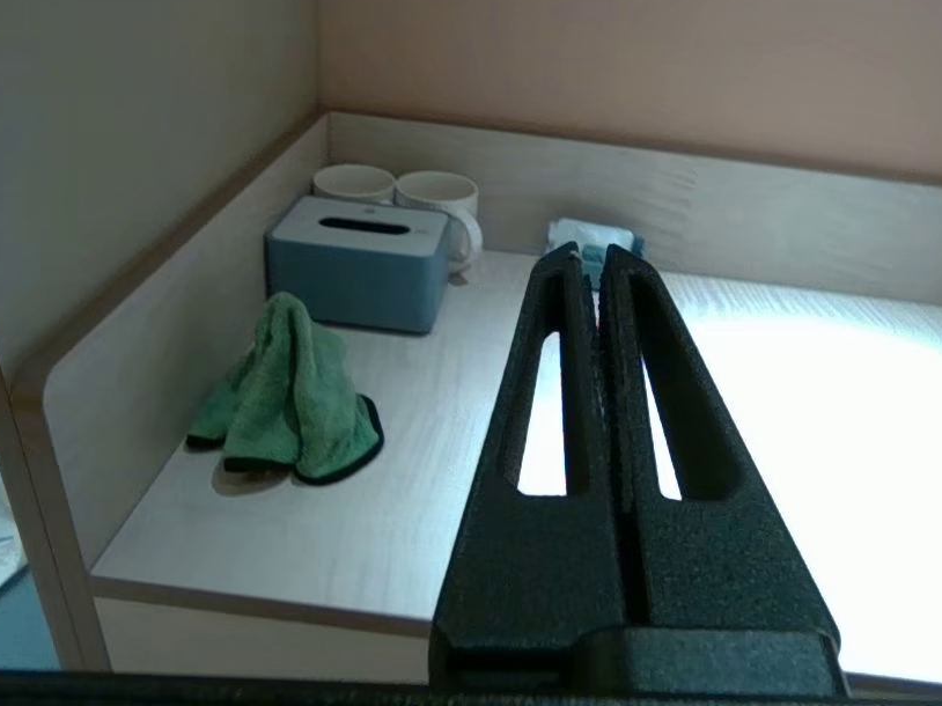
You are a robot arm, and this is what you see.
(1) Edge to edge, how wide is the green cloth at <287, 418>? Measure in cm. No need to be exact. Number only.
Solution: 14
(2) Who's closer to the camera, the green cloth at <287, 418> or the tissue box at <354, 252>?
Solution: green cloth
